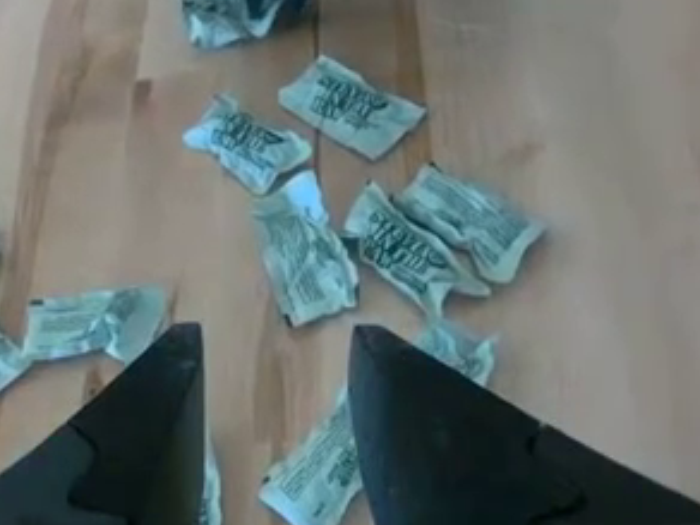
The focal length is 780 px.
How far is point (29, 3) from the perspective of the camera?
393mm

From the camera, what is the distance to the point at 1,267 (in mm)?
306

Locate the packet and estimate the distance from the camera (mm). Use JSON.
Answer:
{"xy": [226, 13], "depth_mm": 361}

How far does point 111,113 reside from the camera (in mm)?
343

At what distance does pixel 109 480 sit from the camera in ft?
0.204

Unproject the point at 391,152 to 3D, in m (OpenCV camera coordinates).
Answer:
(0.015, -0.044, 0.312)

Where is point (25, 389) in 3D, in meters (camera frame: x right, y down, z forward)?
(-0.121, 0.048, 0.276)

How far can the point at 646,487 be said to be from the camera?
0.069m

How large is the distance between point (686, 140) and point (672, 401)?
0.099m

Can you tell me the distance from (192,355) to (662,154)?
0.244 meters

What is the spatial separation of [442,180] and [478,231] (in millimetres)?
25

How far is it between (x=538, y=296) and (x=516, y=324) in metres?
0.013

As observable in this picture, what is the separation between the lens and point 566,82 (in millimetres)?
318

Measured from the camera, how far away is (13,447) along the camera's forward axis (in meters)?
0.265

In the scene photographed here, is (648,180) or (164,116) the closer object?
(648,180)

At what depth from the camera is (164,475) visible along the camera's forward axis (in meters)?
0.068

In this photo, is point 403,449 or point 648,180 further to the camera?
point 648,180
